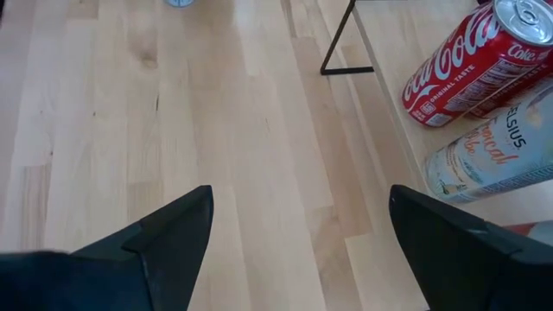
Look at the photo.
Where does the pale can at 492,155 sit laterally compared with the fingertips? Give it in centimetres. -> My estimate is 15.2 centimetres to the right.
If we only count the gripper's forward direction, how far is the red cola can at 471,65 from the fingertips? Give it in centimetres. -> 14.0 centimetres ahead.
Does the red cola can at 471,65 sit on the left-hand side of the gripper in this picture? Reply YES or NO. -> NO
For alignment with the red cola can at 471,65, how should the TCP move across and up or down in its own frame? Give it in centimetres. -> Move 14.7 centimetres to the right and 4.6 centimetres up.
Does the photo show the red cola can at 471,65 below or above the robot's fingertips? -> The red cola can at 471,65 appears above the robot's fingertips in the photo.
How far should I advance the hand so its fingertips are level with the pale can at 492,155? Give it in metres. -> The pale can at 492,155 is 0.100 metres ahead.
